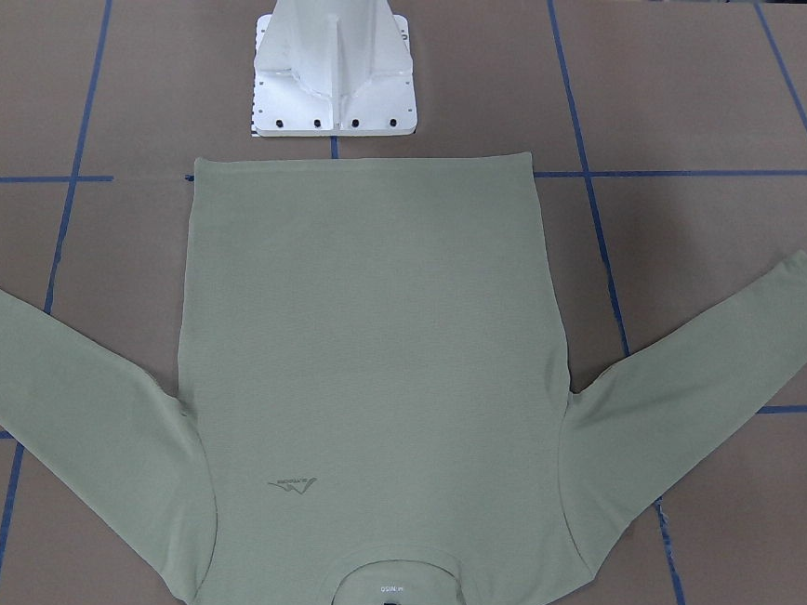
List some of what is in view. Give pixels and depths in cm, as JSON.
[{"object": "olive green long-sleeve shirt", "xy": [374, 374], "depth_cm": 86.0}]
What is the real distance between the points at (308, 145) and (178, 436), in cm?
49.9
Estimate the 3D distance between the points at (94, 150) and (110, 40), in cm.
23.1
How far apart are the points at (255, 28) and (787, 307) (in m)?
0.968
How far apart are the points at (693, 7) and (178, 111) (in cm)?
95.1
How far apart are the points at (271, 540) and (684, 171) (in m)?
0.844
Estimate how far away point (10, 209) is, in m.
0.954
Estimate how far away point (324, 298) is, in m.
0.900
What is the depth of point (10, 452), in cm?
80.2
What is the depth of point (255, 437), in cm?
81.5
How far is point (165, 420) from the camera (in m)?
0.818
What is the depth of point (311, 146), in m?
1.019
